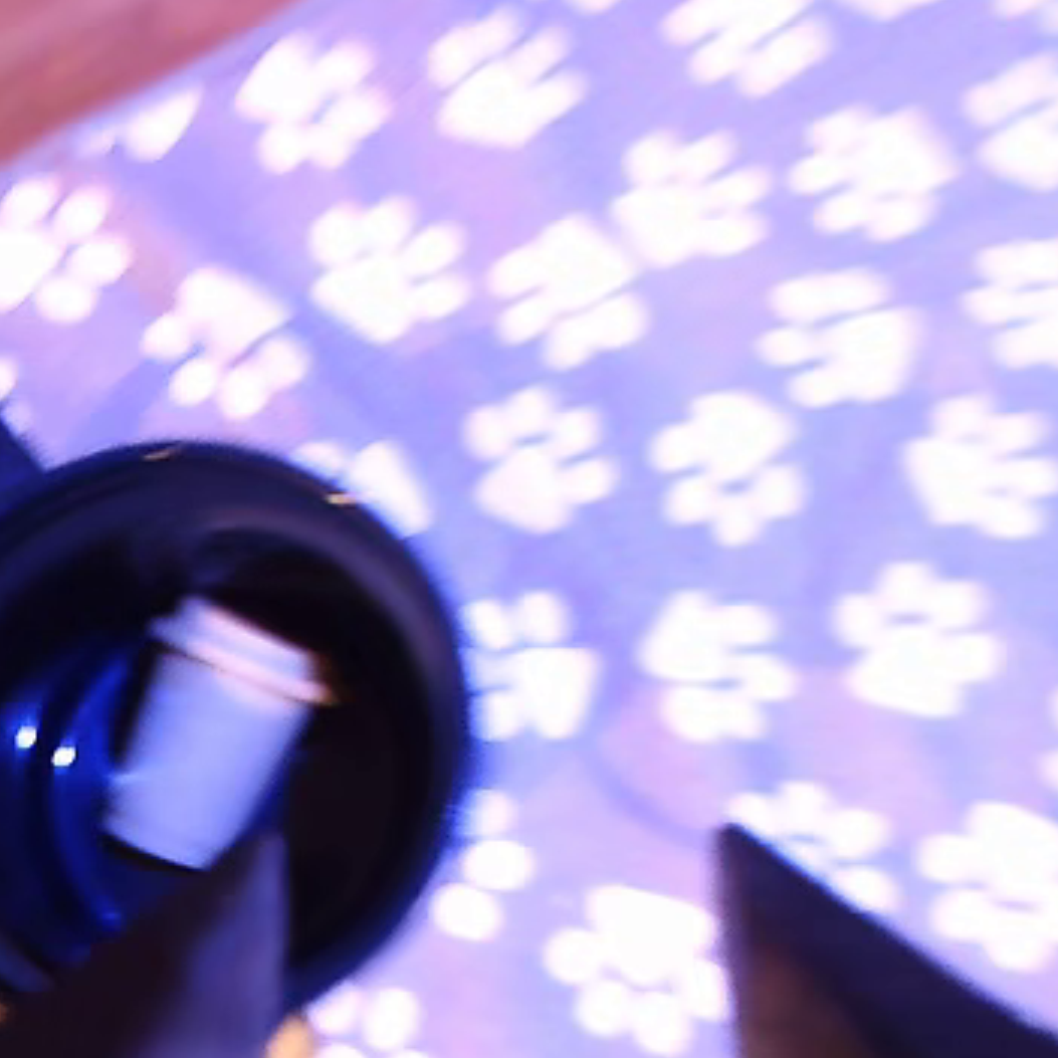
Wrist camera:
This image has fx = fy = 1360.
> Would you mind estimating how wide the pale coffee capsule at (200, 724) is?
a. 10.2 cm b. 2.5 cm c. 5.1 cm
b
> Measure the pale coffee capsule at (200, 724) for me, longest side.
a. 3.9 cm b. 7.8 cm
a
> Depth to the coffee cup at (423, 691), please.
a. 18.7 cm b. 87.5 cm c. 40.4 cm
a
